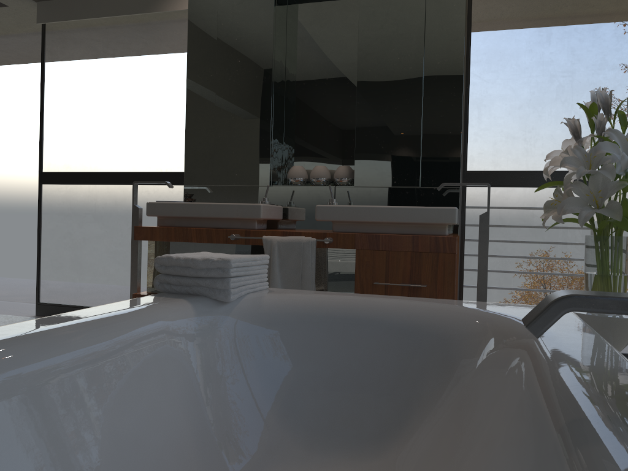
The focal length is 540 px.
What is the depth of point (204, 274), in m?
1.881
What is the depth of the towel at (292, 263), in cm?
285.3
